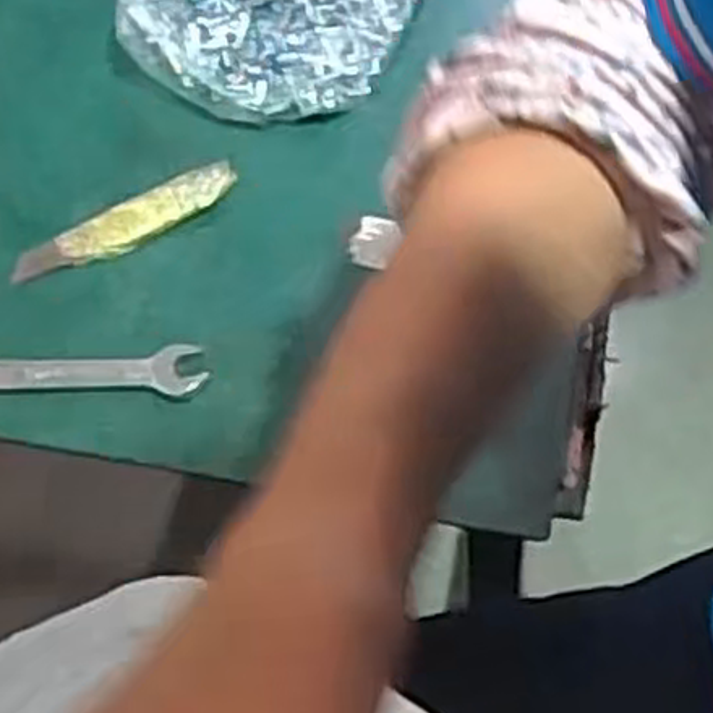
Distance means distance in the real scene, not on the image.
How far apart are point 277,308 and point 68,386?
9.5 centimetres

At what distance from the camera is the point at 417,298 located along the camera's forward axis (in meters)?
0.283

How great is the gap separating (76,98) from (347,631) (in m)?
0.433

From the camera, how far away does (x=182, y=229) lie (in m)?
0.553

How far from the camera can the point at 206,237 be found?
55.4cm

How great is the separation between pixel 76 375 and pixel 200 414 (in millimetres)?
56

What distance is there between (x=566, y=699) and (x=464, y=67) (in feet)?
1.028

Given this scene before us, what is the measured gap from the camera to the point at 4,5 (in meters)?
0.646

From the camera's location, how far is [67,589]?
1.249m

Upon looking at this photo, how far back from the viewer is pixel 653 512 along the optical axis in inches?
55.60

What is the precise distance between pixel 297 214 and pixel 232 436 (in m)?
0.126

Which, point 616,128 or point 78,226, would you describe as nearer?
point 616,128

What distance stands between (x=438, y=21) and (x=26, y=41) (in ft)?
0.744

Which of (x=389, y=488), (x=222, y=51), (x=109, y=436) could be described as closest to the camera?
(x=389, y=488)

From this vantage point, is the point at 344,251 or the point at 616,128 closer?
the point at 616,128

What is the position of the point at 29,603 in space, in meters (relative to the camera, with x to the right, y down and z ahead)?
(-0.325, 0.244, 1.232)

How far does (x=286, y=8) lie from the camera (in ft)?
2.087

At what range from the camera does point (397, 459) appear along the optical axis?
260 millimetres

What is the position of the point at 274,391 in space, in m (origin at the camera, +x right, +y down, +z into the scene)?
(-0.034, 0.014, 0.505)

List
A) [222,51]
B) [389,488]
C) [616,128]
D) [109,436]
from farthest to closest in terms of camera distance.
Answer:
1. [222,51]
2. [109,436]
3. [616,128]
4. [389,488]

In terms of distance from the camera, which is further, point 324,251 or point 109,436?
point 324,251

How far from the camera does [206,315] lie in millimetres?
527

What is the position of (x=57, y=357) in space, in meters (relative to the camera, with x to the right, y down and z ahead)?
(-0.126, 0.000, 0.510)
